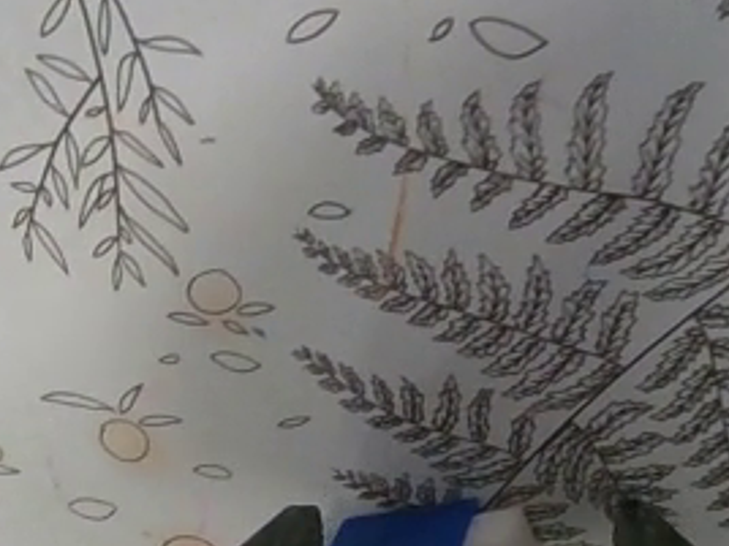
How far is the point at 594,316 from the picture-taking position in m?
0.132

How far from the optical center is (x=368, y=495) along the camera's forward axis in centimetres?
15.7

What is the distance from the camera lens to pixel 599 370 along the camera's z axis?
135 millimetres

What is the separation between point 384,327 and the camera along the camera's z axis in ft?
0.466

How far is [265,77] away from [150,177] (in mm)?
22

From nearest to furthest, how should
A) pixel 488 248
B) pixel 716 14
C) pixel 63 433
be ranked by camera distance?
1. pixel 716 14
2. pixel 488 248
3. pixel 63 433

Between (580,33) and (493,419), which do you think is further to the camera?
(493,419)

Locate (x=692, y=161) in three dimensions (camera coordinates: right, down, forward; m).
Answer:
(0.037, -0.013, 0.119)

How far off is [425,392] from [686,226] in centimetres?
4.3

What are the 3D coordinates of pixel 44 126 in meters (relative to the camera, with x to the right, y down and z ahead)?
(-0.040, -0.018, 0.144)

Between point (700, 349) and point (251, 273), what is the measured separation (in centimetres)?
5.9

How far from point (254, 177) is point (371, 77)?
21mm

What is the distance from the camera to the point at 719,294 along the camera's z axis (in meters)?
0.125

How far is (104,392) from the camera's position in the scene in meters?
0.163

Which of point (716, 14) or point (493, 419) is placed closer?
point (716, 14)

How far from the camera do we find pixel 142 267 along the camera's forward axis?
0.150 m

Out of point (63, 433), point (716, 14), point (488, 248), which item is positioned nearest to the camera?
point (716, 14)

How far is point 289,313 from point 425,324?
1.9 centimetres

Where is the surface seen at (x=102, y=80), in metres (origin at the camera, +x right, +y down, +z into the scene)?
(-0.032, -0.023, 0.138)

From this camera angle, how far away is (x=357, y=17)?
0.406 feet

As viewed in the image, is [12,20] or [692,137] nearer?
[692,137]

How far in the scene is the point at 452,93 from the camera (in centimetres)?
12.4
